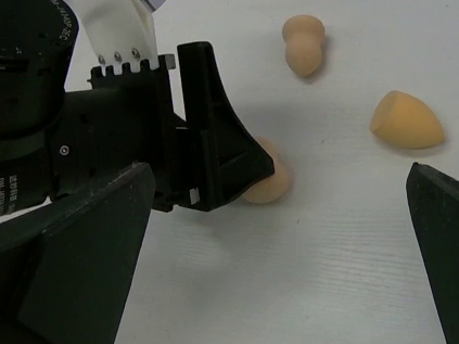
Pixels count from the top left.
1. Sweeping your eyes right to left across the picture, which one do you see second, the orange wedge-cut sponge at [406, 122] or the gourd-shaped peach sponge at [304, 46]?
The gourd-shaped peach sponge
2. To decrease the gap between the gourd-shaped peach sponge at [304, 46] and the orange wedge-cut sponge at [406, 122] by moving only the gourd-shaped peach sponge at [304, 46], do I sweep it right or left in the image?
Right
